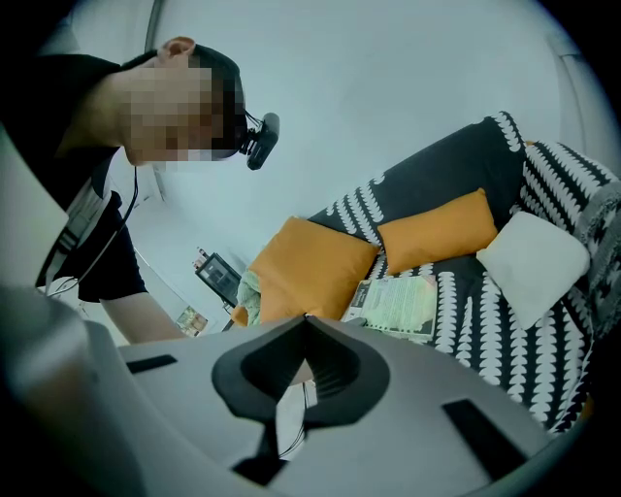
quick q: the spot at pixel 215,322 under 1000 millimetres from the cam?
No
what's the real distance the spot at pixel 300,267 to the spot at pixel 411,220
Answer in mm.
458
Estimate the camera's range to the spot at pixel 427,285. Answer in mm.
326
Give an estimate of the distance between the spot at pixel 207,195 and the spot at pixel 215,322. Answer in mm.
2422
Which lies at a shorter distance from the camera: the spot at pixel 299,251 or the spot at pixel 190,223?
spot at pixel 299,251
